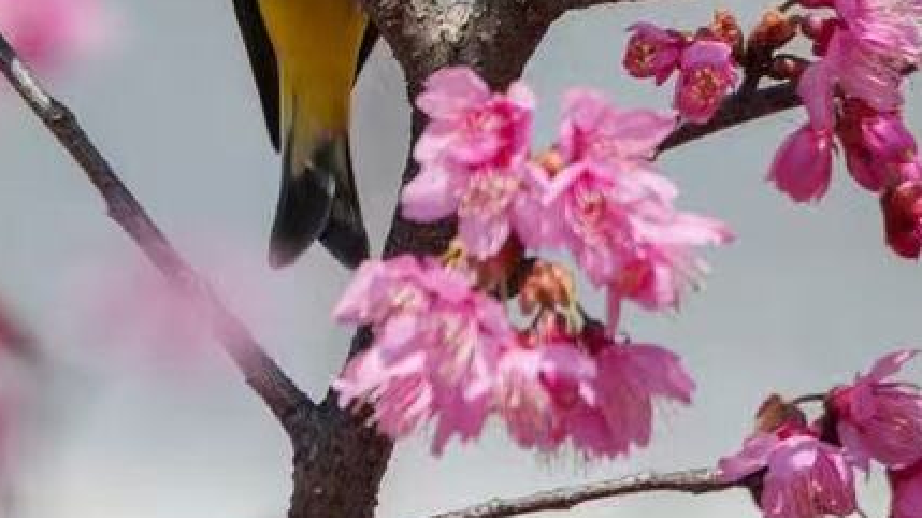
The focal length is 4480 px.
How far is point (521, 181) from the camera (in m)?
0.762
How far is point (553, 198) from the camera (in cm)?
76.1
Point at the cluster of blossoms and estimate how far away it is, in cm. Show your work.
Location: (499, 263)
Opposite edges: (439, 448), (598, 95)
Size in pixels = sqrt((598 - 439)**2 + (448 - 95)**2) = 387 px
Physical size ~ 6.6 cm
Distance from the camera = focal length * physical size / size in pixels = 4480 * 6.6 / 387 = 76.4 cm
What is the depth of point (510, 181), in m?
0.762
